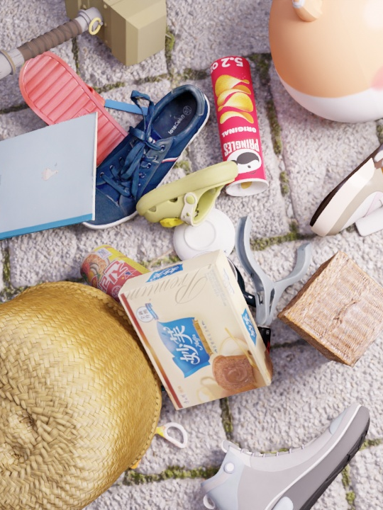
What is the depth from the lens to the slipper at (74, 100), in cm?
111.5
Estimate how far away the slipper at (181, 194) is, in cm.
102.7
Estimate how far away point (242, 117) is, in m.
1.034
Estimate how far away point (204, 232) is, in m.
1.047
